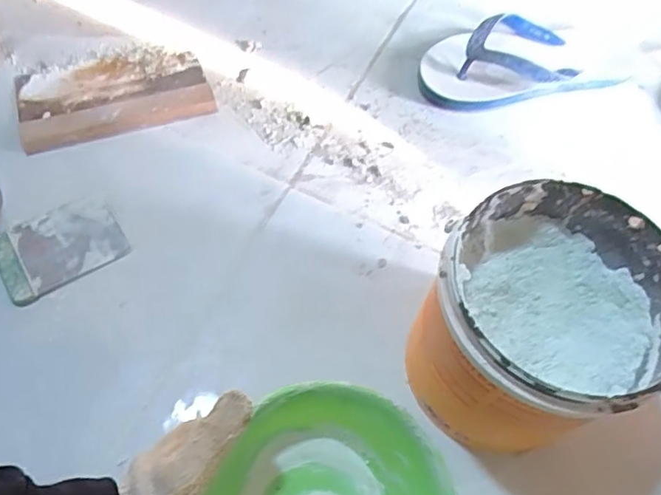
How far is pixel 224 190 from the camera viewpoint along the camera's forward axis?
585 mm

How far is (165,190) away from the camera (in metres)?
0.59

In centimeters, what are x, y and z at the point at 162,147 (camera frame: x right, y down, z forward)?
(-17.6, -10.5, 60.7)

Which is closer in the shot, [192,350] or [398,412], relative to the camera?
[398,412]

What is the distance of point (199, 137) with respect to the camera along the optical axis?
617 millimetres

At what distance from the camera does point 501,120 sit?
2.127ft

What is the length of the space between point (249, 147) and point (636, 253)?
372 mm

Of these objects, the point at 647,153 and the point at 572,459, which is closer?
the point at 572,459

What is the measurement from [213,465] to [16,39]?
62.0 cm

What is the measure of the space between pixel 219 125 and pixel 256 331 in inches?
9.46

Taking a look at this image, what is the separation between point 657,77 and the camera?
0.70m

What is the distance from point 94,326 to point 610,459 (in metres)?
0.44

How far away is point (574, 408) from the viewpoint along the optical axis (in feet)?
1.12

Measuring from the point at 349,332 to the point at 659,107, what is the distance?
444 mm

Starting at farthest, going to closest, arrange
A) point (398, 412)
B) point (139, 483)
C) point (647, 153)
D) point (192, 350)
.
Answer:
1. point (647, 153)
2. point (192, 350)
3. point (398, 412)
4. point (139, 483)

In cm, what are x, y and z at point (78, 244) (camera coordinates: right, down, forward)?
(-23.8, -0.3, 54.2)

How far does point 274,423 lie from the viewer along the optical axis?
40.7 centimetres

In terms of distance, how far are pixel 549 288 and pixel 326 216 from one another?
0.712ft

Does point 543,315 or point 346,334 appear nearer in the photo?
point 543,315

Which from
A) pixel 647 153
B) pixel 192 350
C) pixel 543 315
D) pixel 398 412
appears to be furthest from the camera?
pixel 647 153

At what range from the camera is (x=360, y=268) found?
546 mm

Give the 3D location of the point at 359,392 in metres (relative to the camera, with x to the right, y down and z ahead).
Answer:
(0.019, 0.099, 0.400)

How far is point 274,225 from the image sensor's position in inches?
22.31
